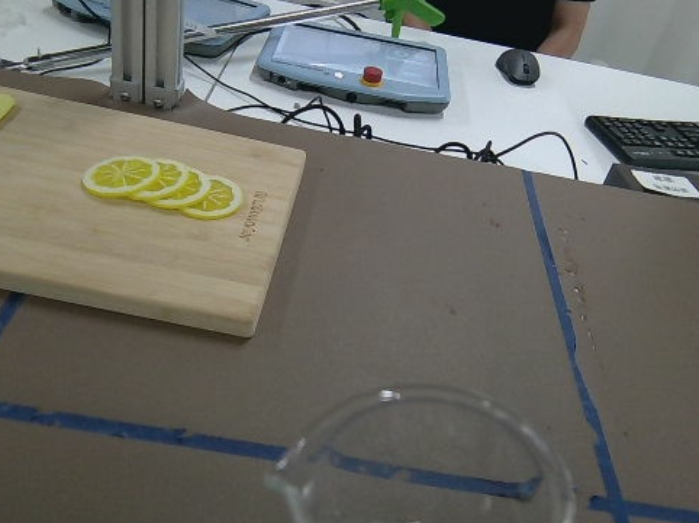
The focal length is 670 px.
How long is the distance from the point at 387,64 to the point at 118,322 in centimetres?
74.6

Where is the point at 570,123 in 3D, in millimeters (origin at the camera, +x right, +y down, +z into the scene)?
(364, -227, 1094)

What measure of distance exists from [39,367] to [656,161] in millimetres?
913

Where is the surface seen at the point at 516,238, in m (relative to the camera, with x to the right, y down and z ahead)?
(0.154, -0.021, 0.616)

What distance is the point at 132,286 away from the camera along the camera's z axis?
0.454 m

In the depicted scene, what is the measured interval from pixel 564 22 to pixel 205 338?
4.524ft

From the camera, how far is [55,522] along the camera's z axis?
0.341 meters

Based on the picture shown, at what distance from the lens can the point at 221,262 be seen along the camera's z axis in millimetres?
488

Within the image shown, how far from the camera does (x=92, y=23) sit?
41.44 inches

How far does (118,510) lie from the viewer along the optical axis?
351 mm

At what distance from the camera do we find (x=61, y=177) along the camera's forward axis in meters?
0.533

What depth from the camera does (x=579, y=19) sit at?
154.3 cm

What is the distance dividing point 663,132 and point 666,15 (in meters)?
1.654

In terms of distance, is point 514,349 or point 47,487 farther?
point 514,349

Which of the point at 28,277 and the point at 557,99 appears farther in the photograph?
the point at 557,99

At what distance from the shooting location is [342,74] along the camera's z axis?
1007 millimetres

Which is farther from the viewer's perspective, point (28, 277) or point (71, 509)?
point (28, 277)

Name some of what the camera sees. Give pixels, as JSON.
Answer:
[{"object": "cup", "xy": [419, 501]}]
